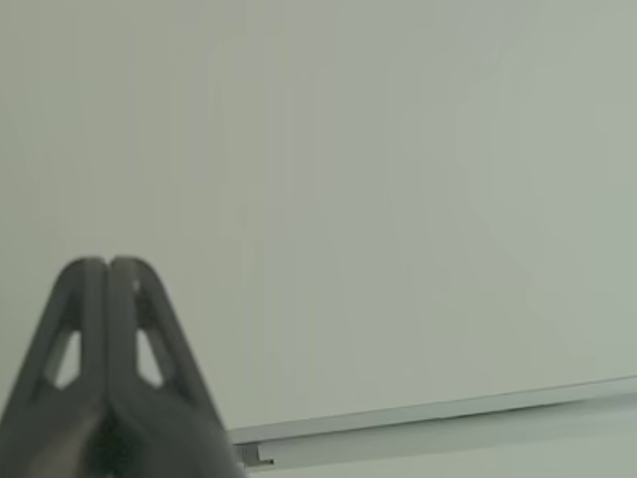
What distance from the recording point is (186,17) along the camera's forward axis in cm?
62.3

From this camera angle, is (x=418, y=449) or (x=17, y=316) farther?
(x=418, y=449)

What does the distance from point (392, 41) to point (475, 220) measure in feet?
0.651

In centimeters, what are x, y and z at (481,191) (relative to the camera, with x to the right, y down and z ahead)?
(14.1, -4.3, 75.9)

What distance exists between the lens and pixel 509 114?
0.719 meters

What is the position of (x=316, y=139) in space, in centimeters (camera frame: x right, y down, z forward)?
(-0.3, -8.7, 70.4)

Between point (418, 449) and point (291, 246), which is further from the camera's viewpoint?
point (418, 449)

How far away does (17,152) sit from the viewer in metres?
0.664

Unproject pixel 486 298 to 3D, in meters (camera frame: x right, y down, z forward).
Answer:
(0.159, 0.057, 0.834)

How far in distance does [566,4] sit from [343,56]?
0.563 ft

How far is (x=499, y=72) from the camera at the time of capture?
0.694m

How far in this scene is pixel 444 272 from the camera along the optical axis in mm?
810

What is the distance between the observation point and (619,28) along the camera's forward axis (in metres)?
0.688

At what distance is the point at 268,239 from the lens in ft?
2.490

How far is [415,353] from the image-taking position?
868 millimetres

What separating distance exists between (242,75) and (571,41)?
0.260 meters

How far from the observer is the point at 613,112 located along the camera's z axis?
2.400ft

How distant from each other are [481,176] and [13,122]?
1.356ft

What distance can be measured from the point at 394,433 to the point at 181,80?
49.0 cm

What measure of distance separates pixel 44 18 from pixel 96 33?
4.3cm
